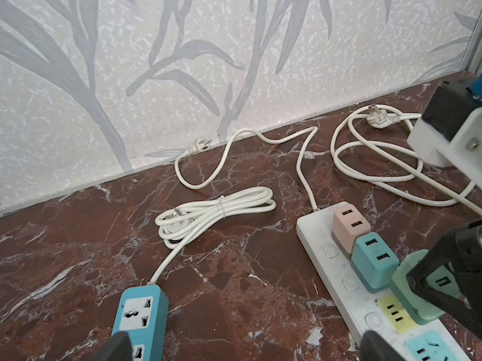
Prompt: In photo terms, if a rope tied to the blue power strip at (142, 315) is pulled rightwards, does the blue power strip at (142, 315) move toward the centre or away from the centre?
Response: toward the centre

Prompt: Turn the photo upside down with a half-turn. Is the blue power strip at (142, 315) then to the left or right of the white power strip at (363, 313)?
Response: right

